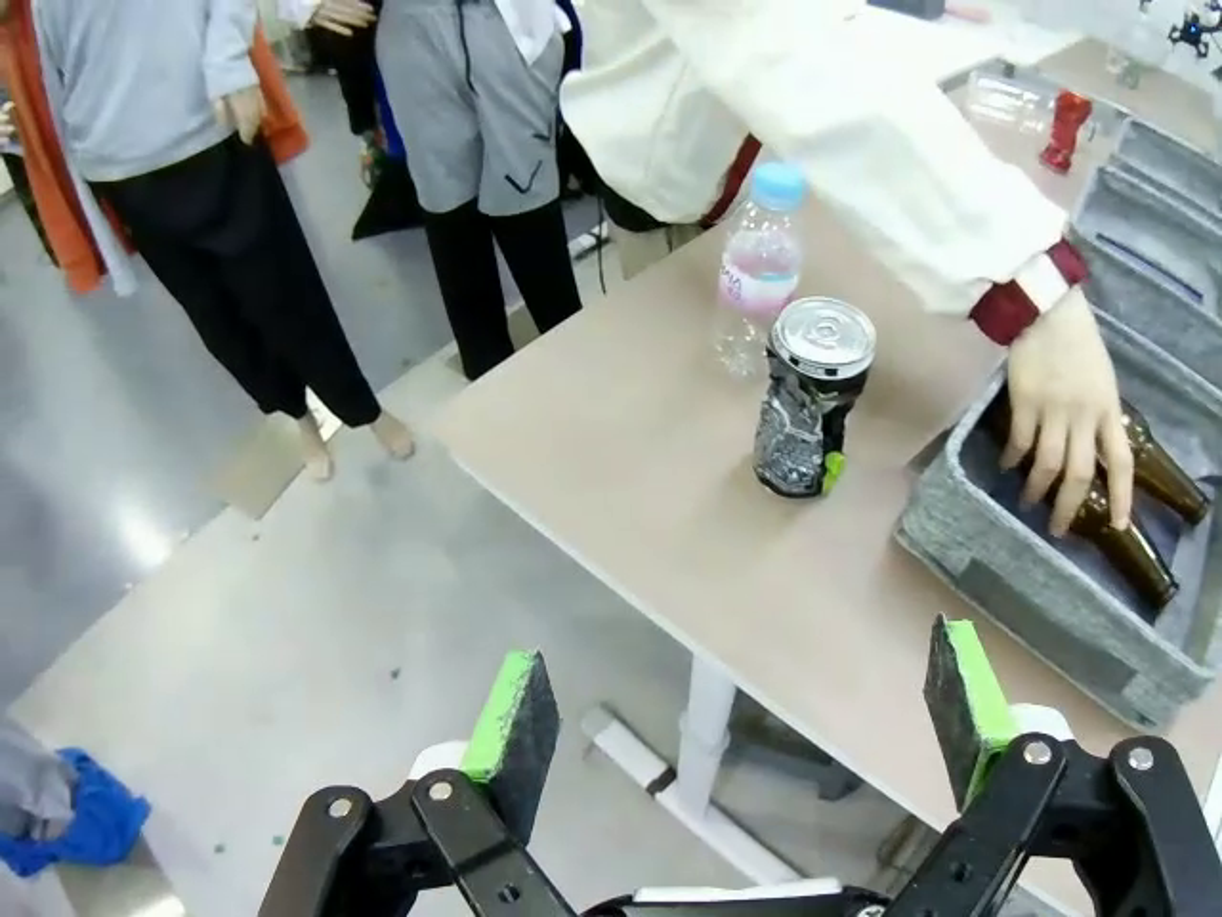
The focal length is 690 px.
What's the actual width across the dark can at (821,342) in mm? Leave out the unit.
50

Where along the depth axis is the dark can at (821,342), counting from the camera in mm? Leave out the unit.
354

